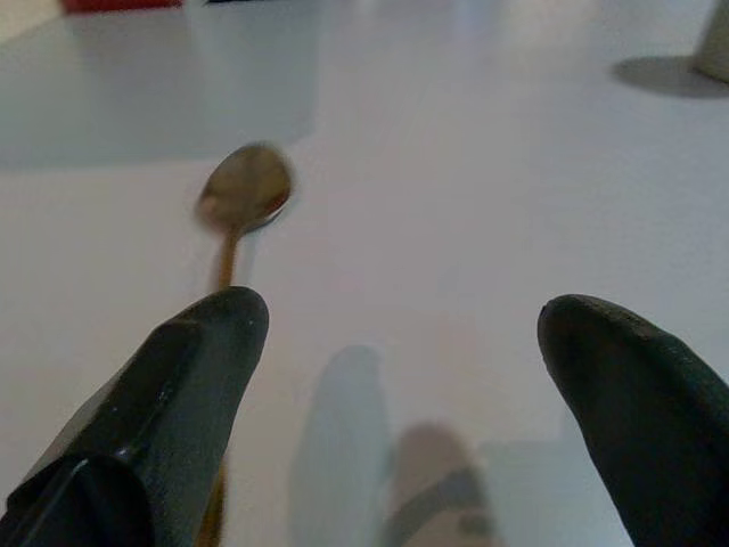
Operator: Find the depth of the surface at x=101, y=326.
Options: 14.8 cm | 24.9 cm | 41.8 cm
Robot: 14.8 cm
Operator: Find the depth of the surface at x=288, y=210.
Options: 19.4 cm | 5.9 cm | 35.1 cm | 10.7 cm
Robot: 19.4 cm
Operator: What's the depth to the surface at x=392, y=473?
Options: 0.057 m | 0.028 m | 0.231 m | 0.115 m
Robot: 0.115 m
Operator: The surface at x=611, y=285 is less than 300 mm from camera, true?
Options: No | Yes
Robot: Yes
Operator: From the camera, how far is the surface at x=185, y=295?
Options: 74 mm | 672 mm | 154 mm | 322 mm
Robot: 154 mm
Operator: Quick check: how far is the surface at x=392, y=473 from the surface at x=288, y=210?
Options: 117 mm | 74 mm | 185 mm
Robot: 117 mm
